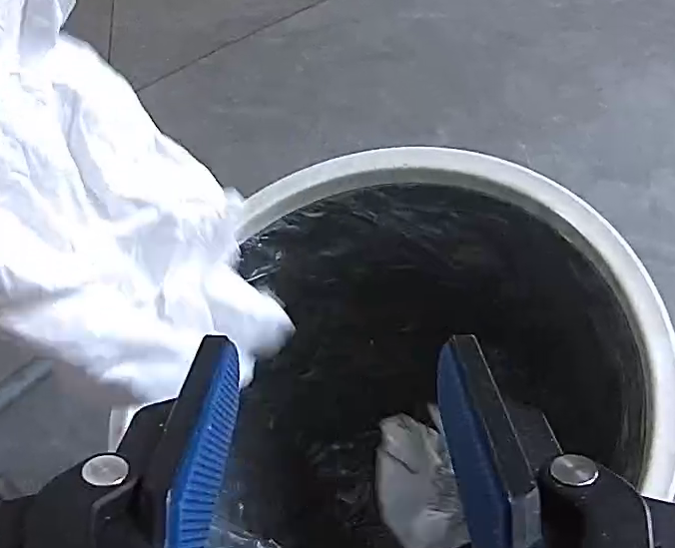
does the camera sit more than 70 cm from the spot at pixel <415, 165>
No
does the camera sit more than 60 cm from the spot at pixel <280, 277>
No
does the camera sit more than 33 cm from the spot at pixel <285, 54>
Yes
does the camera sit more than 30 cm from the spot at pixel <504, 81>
Yes
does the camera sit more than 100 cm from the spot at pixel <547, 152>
No
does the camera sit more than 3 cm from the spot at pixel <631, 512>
Yes
